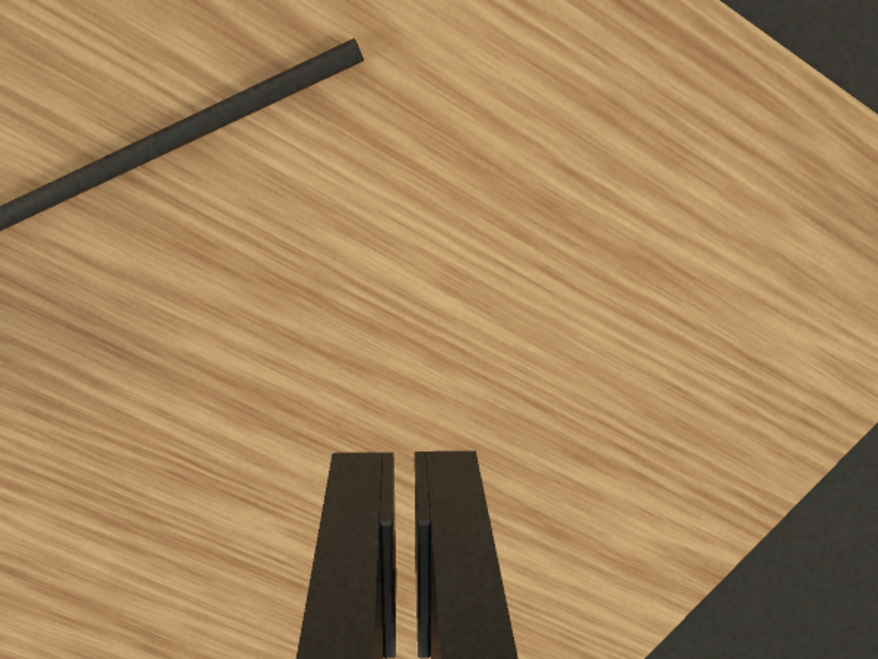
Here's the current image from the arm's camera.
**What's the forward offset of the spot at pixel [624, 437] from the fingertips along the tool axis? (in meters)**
Approx. 0.047 meters.

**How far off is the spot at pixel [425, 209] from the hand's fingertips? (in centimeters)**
Estimated at 5.9 centimeters.

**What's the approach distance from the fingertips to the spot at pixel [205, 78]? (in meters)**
Still 0.043 meters.

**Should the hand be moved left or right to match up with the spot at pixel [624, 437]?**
From what I can see, right.

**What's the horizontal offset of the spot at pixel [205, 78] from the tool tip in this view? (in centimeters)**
About 3.5 centimeters to the left, I think.

